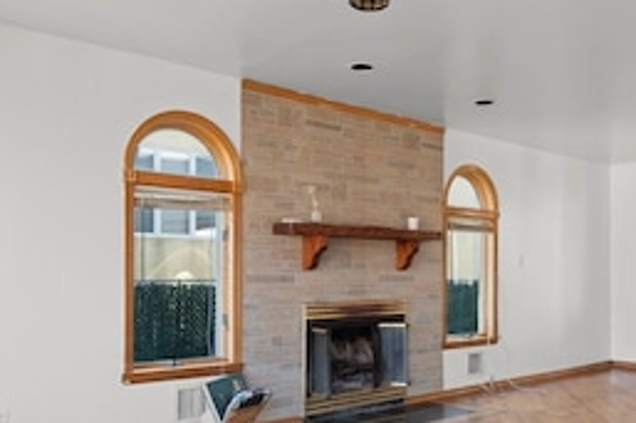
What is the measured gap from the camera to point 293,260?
5.63 metres

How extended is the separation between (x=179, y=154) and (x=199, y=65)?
63 centimetres

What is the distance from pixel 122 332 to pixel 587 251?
19.1 feet

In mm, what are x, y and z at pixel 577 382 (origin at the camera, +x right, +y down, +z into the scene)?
(2926, 1925, 7508)

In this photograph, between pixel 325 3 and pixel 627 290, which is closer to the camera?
pixel 325 3

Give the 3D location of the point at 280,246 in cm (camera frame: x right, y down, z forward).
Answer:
(-27, 29, 556)

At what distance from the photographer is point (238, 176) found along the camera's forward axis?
17.6ft

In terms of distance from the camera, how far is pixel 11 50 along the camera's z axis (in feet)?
14.6

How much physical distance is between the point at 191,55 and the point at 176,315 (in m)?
1.77

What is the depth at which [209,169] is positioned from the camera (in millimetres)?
5331

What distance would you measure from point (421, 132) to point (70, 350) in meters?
3.72

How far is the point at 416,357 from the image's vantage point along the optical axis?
6.46m

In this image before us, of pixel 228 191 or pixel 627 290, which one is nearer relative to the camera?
pixel 228 191

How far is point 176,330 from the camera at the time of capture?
5.06m

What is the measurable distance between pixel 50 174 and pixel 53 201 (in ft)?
0.54

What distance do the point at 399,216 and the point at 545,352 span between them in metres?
2.71

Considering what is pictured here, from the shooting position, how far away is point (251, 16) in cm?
412

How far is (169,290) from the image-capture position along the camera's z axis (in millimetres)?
5057

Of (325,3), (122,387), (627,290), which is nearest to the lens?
(325,3)

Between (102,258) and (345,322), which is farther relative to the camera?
(345,322)

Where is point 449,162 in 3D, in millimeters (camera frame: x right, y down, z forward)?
(1316, -464, 6958)

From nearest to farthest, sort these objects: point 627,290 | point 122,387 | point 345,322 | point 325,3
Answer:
point 325,3, point 122,387, point 345,322, point 627,290

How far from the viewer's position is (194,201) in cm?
521
